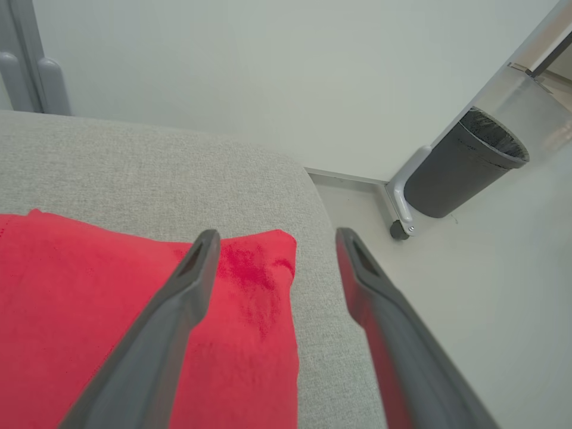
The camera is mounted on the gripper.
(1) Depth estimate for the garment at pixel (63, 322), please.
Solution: About 15 cm.
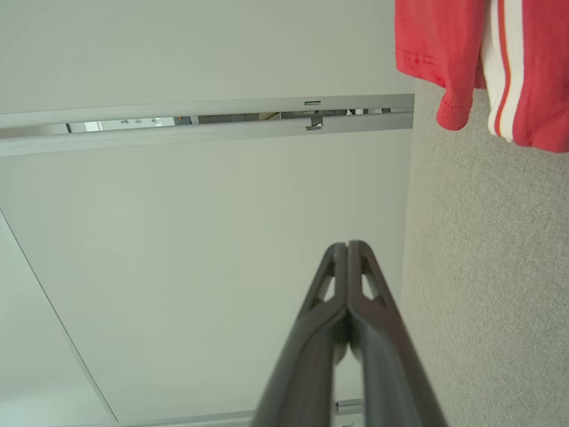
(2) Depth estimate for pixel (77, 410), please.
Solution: About 101 cm.
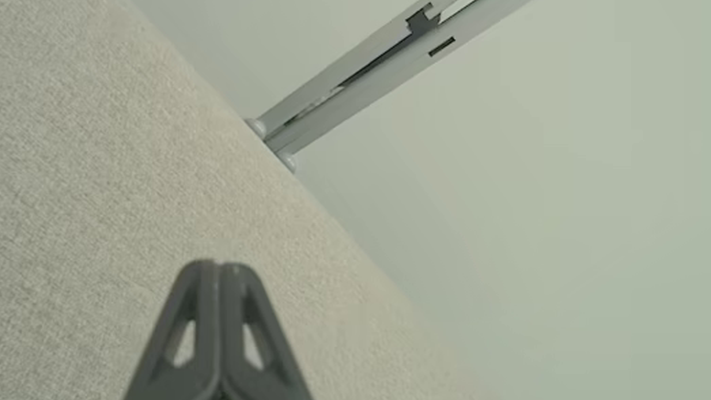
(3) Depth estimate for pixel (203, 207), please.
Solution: About 37 cm.
